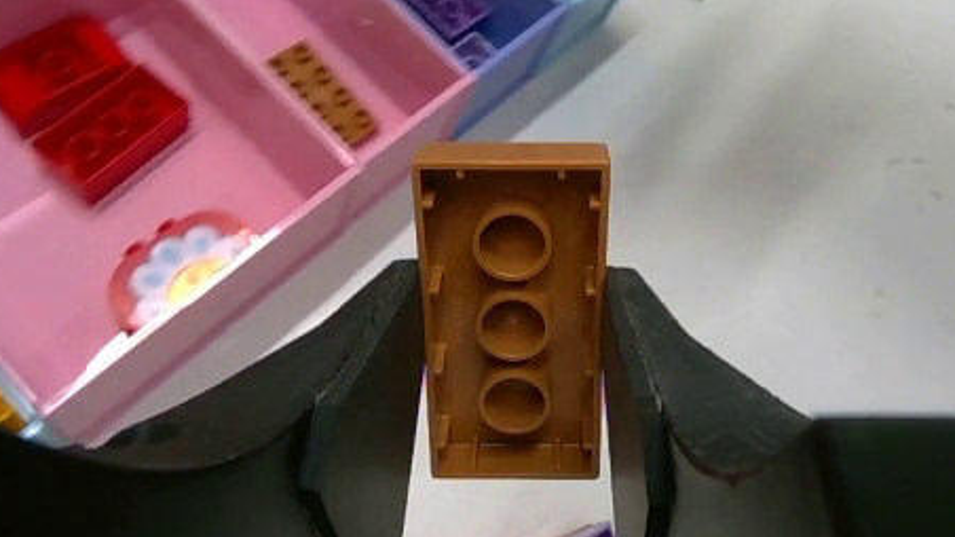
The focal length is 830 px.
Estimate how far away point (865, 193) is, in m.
0.545
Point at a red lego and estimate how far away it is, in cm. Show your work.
Position in the image: (110, 136)
Opposite edges: (63, 172), (168, 87)
Apparent span = sqrt((168 - 63)^2 + (172 - 87)^2) = 135 px
Real span ≈ 6.1 cm
Distance from the camera = focal length * real span / apparent span = 830 * 6.1 / 135 = 37.5 cm
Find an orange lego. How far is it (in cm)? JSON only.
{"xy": [510, 216], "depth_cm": 14.0}
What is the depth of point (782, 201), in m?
0.519
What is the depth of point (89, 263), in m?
0.372
